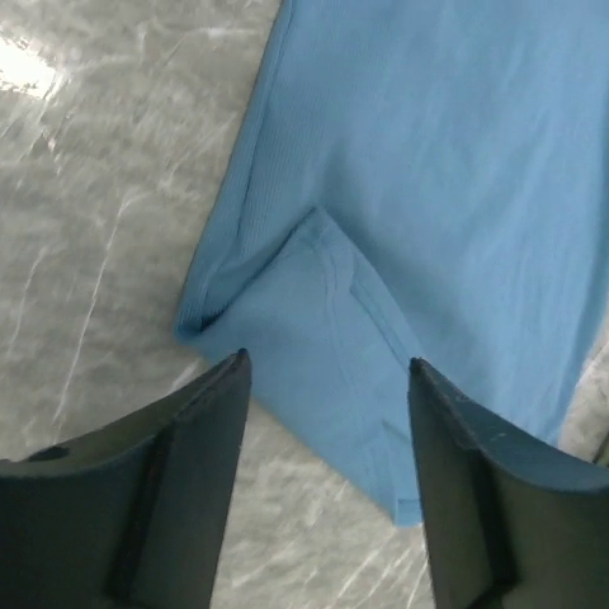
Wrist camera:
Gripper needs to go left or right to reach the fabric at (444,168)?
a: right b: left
a
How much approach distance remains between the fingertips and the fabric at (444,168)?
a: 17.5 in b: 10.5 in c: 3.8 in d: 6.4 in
d
